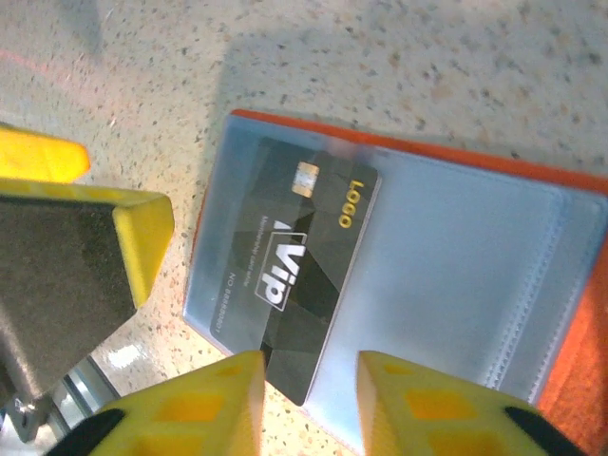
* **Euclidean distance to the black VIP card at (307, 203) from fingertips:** 5.8 centimeters
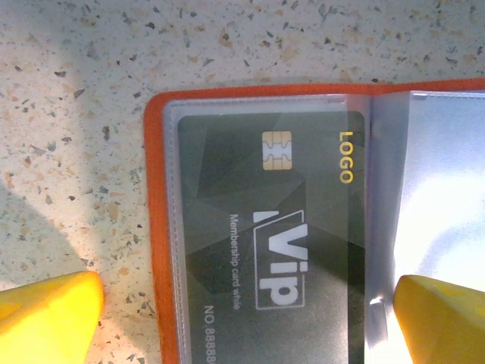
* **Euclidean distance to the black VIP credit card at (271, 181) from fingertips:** 3.5 centimeters
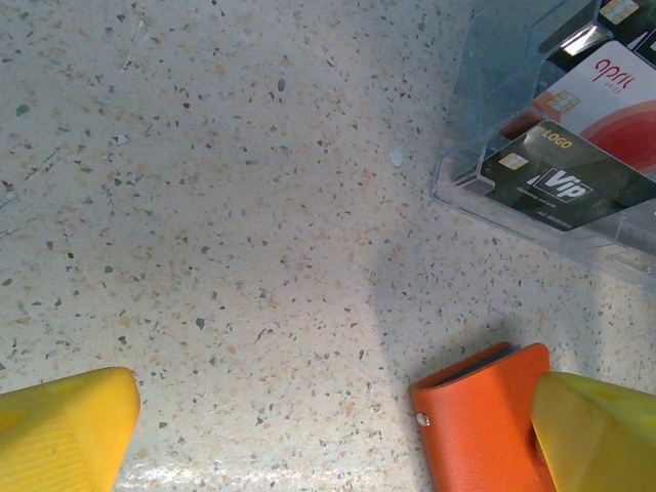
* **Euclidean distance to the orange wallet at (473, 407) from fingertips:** 12.1 centimeters
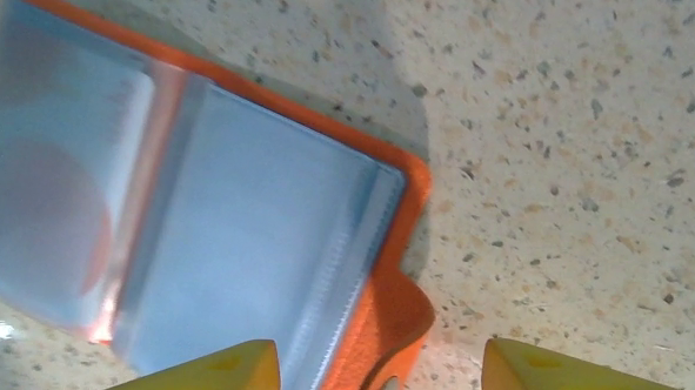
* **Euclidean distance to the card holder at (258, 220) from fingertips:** 5.2 centimeters
